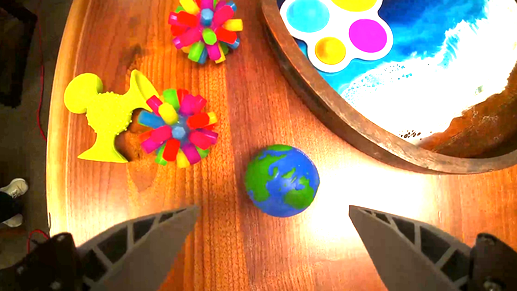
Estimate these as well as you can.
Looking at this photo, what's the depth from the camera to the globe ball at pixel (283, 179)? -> Roughly 17.2 centimeters
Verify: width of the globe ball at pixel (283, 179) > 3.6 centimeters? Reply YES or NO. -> YES
